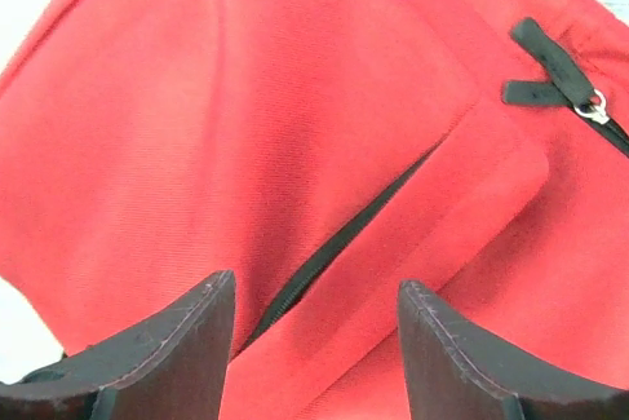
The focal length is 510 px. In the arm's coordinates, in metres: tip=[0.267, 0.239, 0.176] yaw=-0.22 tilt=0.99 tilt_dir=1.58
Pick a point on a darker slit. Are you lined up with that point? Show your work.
Darker slit: pixel (342, 246)
Spot straight below the gripper: (369, 281)
Error right in the picture: about -0.010 m
Error up in the picture: about 0.014 m
Picture right, in the arm's axes = (cos(yaw), sin(yaw)) = (cos(-0.22), sin(-0.22)) = (0.976, -0.218)
Picture up, in the arm's axes = (-sin(yaw), cos(yaw)) = (0.218, 0.976)
Move = error right * picture right + error up * picture up = -0.010 * (0.976, -0.218) + 0.014 * (0.218, 0.976) = (-0.007, 0.016) m
Goal = tip + move = (0.267, 0.239) + (-0.007, 0.016) = (0.260, 0.255) m
Length of the move = sqrt((-0.007)^2 + 0.016^2) = 0.017 m
Lined up (within 0.02 m)? 0.017 < 0.02, so yes
